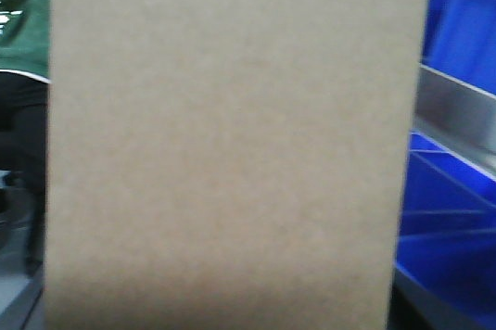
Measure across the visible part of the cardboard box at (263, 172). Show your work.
Physical span ≈ 5.4 cm
Opposite edges: (48, 167), (403, 176)
Apparent span = √((403 - 48)² + (176 - 167)²) = 355 px
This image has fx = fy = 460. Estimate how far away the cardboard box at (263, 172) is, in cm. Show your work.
Distance = focal length × physical span / apparent span = 460 × 5.4 / 355 = 7.0 cm
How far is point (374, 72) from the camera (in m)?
0.07
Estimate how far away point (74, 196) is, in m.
0.07
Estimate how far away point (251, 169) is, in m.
0.07
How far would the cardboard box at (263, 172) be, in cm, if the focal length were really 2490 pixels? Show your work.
Distance = focal length × physical span / apparent span = 2490 × 5.4 / 355 = 37.9 cm
